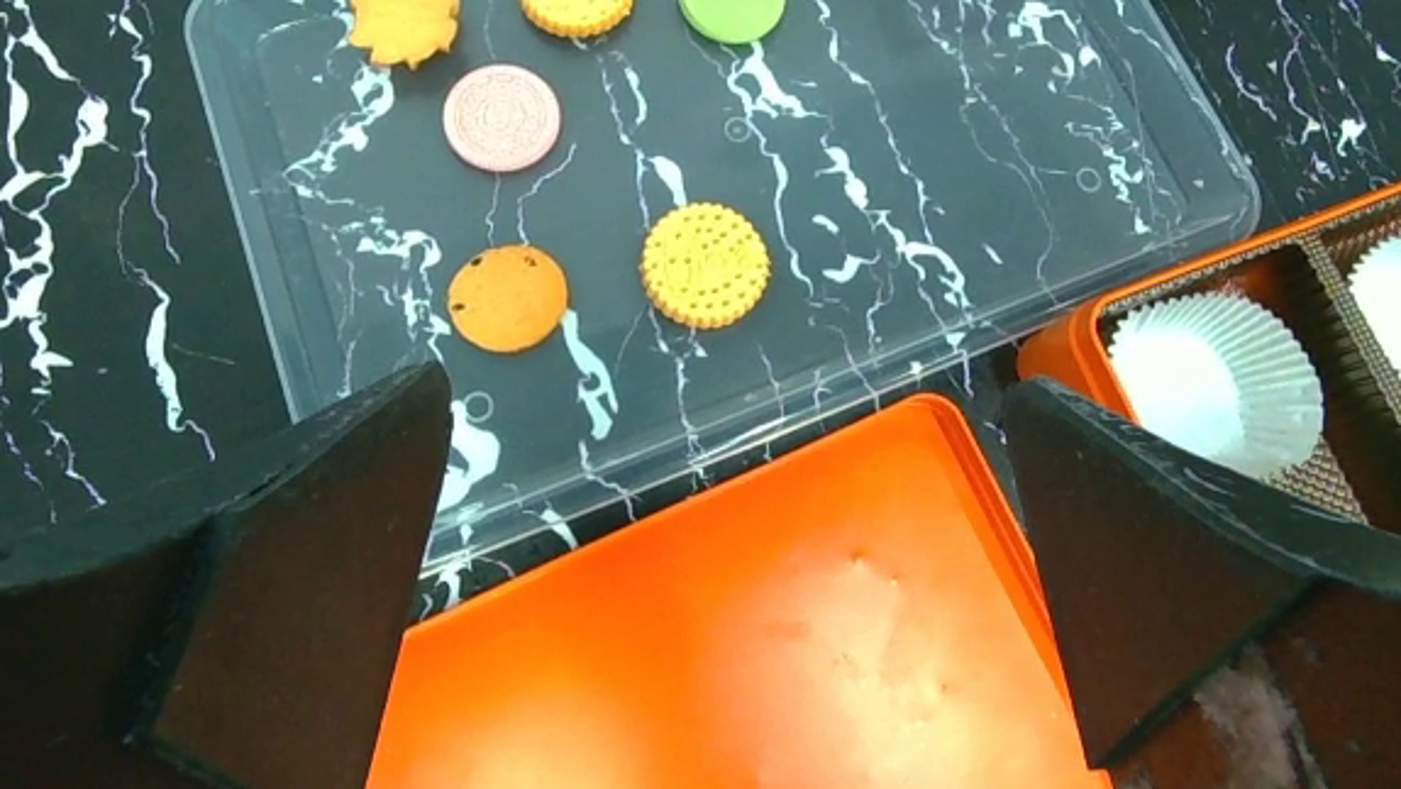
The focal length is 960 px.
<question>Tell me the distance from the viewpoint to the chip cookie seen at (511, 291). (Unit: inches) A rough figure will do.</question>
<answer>14 inches.</answer>
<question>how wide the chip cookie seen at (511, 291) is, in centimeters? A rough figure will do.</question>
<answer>4 centimeters.</answer>
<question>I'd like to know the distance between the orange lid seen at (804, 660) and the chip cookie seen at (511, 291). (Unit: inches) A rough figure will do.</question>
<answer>7 inches.</answer>
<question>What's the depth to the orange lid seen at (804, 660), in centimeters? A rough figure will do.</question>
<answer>33 centimeters.</answer>
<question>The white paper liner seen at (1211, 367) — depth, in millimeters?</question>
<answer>349 millimeters.</answer>
